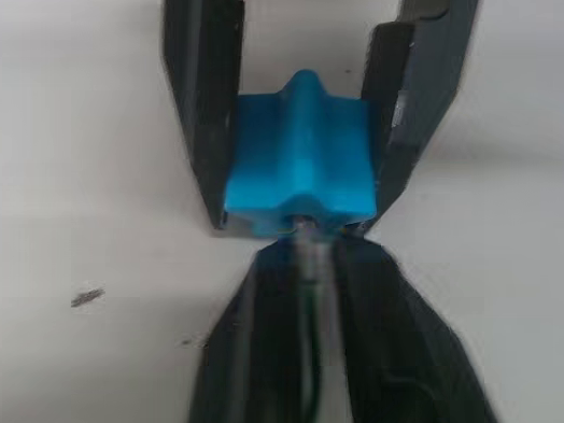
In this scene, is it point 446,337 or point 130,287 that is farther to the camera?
point 130,287

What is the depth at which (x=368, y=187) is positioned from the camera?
85 mm

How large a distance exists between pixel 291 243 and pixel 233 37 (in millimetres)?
42

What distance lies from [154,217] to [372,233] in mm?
54

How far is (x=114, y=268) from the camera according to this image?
0.325 ft

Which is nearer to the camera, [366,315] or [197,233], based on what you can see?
[366,315]

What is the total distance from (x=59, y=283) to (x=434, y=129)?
0.089 m

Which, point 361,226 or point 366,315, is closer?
point 366,315

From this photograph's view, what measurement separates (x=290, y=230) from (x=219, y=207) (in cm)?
1.7

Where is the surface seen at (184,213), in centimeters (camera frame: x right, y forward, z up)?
(-2.4, 10.5, -0.1)

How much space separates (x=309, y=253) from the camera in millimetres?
90

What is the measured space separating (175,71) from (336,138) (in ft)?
0.113

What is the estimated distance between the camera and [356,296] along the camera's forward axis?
0.228 ft

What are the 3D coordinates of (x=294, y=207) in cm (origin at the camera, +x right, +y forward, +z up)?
(0.2, 8.4, 0.1)

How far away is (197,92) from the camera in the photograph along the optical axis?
76mm

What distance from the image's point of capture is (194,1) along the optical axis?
70mm

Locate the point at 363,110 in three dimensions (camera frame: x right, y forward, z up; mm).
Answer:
(18, 92, 22)

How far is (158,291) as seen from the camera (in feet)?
0.318

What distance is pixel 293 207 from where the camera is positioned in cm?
8.4

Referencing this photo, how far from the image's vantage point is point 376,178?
0.087m

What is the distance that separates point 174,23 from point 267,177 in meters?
0.033
